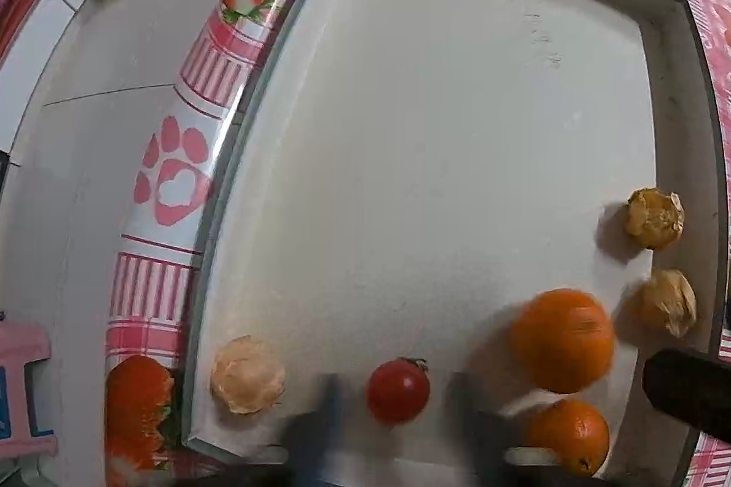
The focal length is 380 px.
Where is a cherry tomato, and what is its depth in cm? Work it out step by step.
Location: (397, 390)
Endpoints: (365, 398), (430, 384)
Apparent span = √((430 − 365)² + (398 − 384)²) = 66 px
True span ≈ 2.3 cm
Depth = focal length × true span / apparent span = 380 × 2.3 / 66 = 13.2 cm
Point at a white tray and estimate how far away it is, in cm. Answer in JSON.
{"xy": [426, 144], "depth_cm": 15.6}
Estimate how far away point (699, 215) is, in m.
0.14
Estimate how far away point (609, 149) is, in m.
0.16
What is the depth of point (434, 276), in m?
0.15
